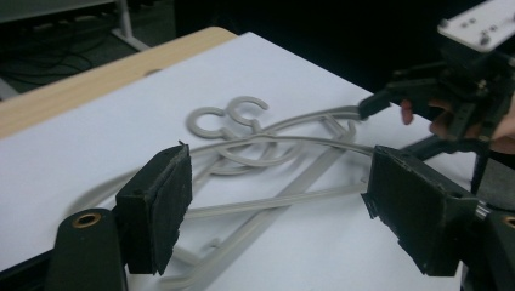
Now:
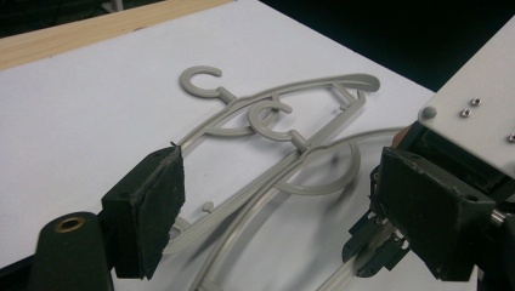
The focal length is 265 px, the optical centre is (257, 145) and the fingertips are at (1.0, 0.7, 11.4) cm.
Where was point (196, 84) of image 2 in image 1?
[201, 125]
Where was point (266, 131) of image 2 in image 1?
[266, 164]
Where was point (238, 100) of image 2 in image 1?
[240, 138]
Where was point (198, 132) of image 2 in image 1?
[205, 173]
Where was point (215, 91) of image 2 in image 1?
[219, 132]
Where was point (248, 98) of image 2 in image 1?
[248, 136]
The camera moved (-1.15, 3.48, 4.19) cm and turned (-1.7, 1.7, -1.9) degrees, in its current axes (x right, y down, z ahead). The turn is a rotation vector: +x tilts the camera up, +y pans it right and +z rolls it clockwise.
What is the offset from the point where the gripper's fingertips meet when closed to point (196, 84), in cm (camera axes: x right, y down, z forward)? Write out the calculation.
Match in image 1: (201, 125)
Lens distortion: small
Without the rotation = (201, 125) rotated by (1.7, -1.7, 1.9) degrees = (193, 115)
Shift in y = 115 − 84 = 31 px
Pixels from centre = 115 − 145 = -30 px
Depth = (focal length × move down − pixels from centre × move ahead) / shift = (265 × 3.48 − (-30) × 4.19) / 31 = (922.2 − (-125.7)) / 31 = 1047.9 / 31 = 33.8 cm
Right of the camera = (x − centre x) × depth / focal length = (196 − 257) × 33.8 / 265 = -7.8 cm
Down from the camera = (y − centre y) × depth / focal length = (84 − 145) × 33.8 / 265 = -7.8 cm
Offset = (right, down, depth) − fingertips = (-7.8, -7.8, 33.8) − (1.0, 0.7, 11.4) = (-8.8, -8.5, 22.4) cm
Between the fingers? no
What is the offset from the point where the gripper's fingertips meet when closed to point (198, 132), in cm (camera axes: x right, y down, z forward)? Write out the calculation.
Match in image 1: (205, 173)
Lens distortion: small
Without the rotation = (205, 173) rotated by (1.7, -1.7, 1.9) degrees = (196, 163)
Shift in y = 163 − 132 = 31 px
Pixels from centre = 163 − 145 = 18 px
Depth = (focal length × move down − pixels from centre × move ahead) / shift = (265 × 3.48 − 18 × 4.19) / 31 = (922.2 − 75.42) / 31 = 846.78 / 31 = 27.3 cm
Right of the camera = (x − centre x) × depth / focal length = (198 − 257) × 27.3 / 265 = -6.1 cm
Down from the camera = (y − centre y) × depth / focal length = (132 − 145) × 27.3 / 265 = -1.3 cm
Offset = (right, down, depth) − fingertips = (-6.1, -1.3, 27.3) − (1.0, 0.7, 11.4) = (-7.1, -2.0, 15.9) cm
Between the fingers? no
